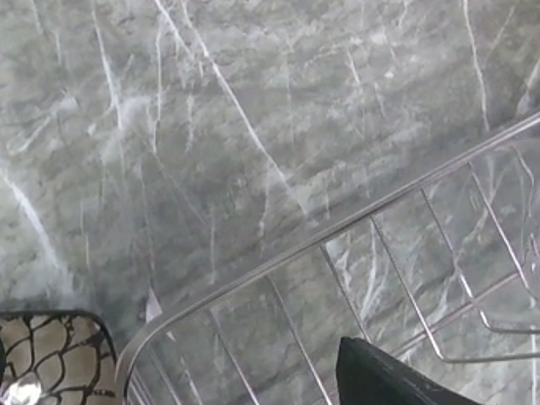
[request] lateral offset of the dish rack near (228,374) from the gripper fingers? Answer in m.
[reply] right 0.022
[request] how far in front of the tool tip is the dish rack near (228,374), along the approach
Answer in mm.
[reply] 67
